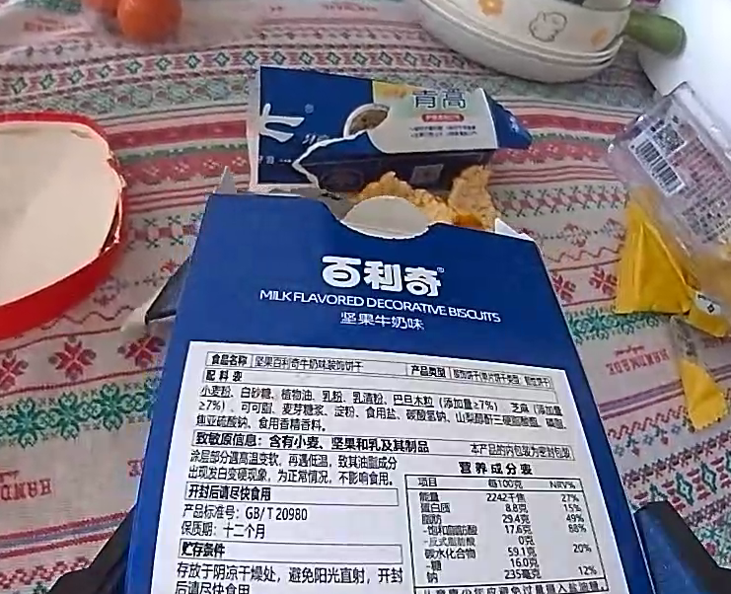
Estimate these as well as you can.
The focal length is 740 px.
The z-distance from the camera to point (x=438, y=402) is 10 cm.
Between point (x=99, y=366) and point (x=348, y=65), the one more in the foreground is point (x=99, y=366).
Straight-line distance, point (x=539, y=358) to point (x=569, y=170): 27 cm.
The front-to-back separation from point (x=539, y=358) back to point (x=696, y=48) is 27 cm.
Between point (x=521, y=593) and point (x=569, y=170), the object deeper in the scene is point (x=569, y=170).
